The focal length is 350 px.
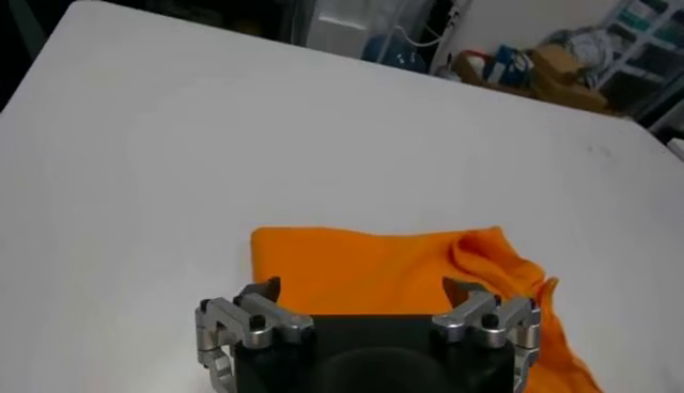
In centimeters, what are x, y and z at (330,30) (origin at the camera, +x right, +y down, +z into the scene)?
(-6.5, -76.2, 157.4)

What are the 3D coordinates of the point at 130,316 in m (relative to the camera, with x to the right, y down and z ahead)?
(-0.140, 0.076, 0.226)

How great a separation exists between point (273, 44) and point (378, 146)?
0.241m

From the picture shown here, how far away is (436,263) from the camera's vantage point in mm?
328

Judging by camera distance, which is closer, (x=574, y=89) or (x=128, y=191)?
(x=128, y=191)

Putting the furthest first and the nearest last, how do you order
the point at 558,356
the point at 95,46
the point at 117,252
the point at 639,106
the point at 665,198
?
1. the point at 639,106
2. the point at 665,198
3. the point at 95,46
4. the point at 558,356
5. the point at 117,252

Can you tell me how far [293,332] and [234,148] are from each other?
244 millimetres

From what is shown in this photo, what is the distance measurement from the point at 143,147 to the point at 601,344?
1.584 ft

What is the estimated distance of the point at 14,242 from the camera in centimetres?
23.1

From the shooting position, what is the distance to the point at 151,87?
14.79 inches

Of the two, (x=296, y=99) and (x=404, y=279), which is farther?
(x=296, y=99)

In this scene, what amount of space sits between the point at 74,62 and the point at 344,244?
0.339 metres

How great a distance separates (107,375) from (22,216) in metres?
0.133

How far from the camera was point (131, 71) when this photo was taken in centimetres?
38.2

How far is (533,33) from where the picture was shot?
2.302m

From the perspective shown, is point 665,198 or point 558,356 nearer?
point 558,356

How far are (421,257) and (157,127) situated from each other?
0.283 metres

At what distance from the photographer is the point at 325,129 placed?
1.412 feet

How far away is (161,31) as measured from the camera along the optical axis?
1.477ft

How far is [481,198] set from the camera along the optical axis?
44.5 cm

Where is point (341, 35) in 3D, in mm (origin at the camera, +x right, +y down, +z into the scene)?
(-18, -752, 1604)

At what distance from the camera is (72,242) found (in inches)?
9.58

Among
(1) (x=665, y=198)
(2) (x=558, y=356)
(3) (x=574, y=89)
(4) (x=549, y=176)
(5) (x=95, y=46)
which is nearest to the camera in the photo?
(2) (x=558, y=356)
